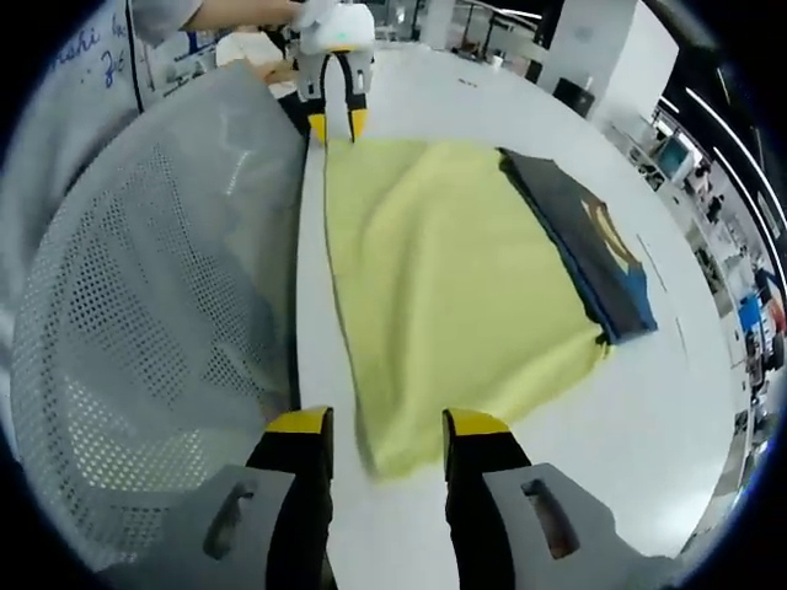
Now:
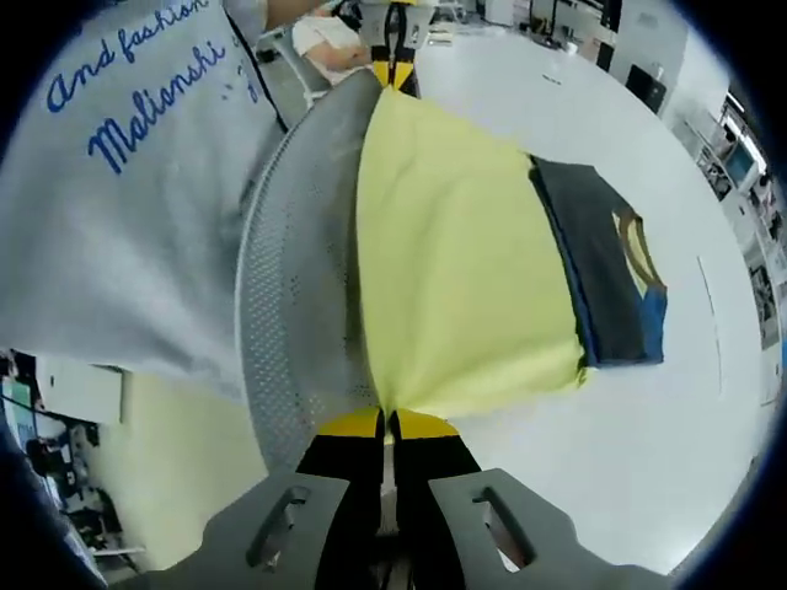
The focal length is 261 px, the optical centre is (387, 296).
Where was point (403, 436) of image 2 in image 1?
on the gripper
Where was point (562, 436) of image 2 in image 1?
hidden
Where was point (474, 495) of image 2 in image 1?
on the gripper
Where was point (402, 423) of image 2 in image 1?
on the gripper
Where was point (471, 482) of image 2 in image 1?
on the gripper
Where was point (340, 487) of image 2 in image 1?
on the gripper
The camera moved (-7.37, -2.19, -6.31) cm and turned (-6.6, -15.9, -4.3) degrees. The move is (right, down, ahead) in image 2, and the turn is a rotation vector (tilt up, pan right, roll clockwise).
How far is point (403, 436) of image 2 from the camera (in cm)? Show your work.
In image 1: it moves with the camera, so can't triangulate
Depth by eye ~ 8.6 cm
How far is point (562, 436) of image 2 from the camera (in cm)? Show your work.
In image 1: hidden, so can't triangulate
Depth by eye ~ 18.9 cm
